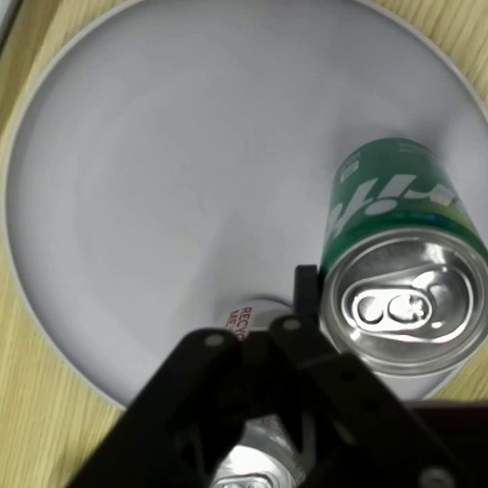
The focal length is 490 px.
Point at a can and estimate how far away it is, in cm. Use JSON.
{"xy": [407, 295], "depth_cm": 14.9}
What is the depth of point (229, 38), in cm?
23.1
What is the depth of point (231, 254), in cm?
27.4
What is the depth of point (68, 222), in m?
0.265
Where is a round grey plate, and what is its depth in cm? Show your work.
Position in the image: (208, 102)
Edge pixels: (9, 249), (461, 75)
Span in the image = sqrt((461 - 9)^2 + (249 - 75)^2) = 484 px
Actual span ≈ 24.3 cm
Distance = focal length * actual span / span in the image = 490 * 24.3 / 484 = 24.6 cm
